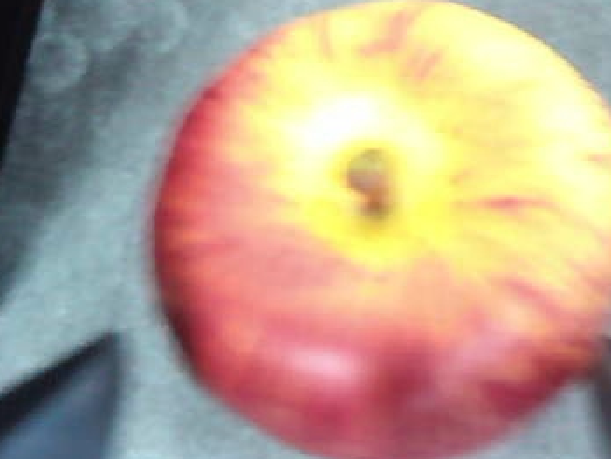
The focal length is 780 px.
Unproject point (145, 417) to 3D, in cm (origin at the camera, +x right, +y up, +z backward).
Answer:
(-3.3, -3.9, -16.8)

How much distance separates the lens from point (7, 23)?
0.572ft

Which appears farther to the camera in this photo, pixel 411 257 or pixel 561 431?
pixel 561 431

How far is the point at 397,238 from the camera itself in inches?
4.07

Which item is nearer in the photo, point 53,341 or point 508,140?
point 508,140

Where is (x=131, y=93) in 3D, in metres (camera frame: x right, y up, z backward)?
(-0.039, 0.031, -0.180)

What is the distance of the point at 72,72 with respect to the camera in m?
0.183

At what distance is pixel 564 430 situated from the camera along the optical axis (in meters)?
0.155

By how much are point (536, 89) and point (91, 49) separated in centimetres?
11.5

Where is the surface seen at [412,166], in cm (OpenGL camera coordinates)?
(1.4, 0.8, -10.5)

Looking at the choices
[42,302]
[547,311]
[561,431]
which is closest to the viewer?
[547,311]

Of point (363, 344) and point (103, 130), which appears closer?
point (363, 344)

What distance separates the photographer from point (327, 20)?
0.116 meters

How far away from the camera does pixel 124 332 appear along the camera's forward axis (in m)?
0.171

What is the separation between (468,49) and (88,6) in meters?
0.110

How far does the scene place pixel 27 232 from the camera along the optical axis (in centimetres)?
17.8

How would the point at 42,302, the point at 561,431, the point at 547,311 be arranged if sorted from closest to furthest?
the point at 547,311 < the point at 561,431 < the point at 42,302

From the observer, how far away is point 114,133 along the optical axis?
0.179m

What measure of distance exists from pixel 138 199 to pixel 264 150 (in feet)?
0.241

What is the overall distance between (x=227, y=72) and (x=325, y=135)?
2.3 cm

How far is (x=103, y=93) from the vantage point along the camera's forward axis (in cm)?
18.1

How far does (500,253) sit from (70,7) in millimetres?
128
